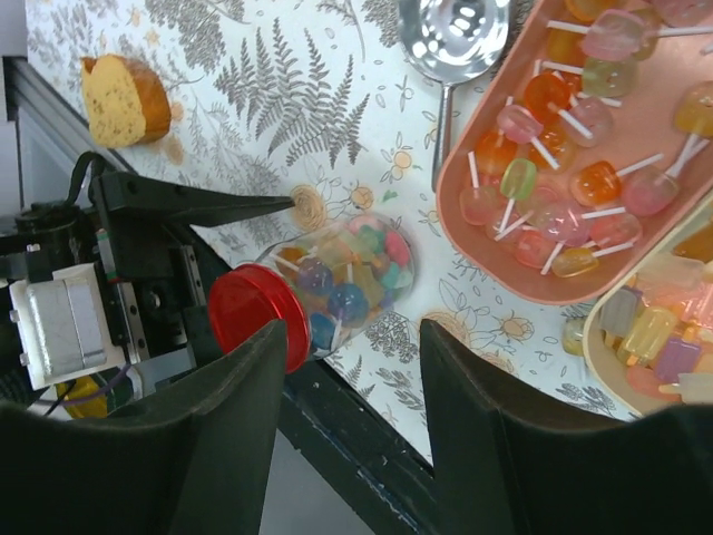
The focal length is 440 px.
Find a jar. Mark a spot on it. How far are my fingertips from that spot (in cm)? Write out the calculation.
Where the fingertips would meet: pixel (352, 328), depth ≈ 14.9 cm
Jar: pixel (328, 281), depth ≈ 25.0 cm
Forward = object depth - fingertip depth = 25.0 - 14.9 = 10.1 cm
Right of the fingertips ≈ -1.5 cm
Down from the fingertips ≈ -1.4 cm
Distance = √(forward² + right² + down²) = √(10.1² + (-1.5)² + (-1.4)²) = 10.3 cm
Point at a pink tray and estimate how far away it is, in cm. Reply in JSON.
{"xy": [644, 130], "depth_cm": 20.8}
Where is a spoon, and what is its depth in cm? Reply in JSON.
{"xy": [453, 39], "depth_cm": 23.1}
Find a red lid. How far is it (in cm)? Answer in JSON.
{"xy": [251, 295], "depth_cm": 22.8}
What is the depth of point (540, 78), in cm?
21.3
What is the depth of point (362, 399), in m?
0.397
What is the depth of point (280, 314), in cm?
22.2
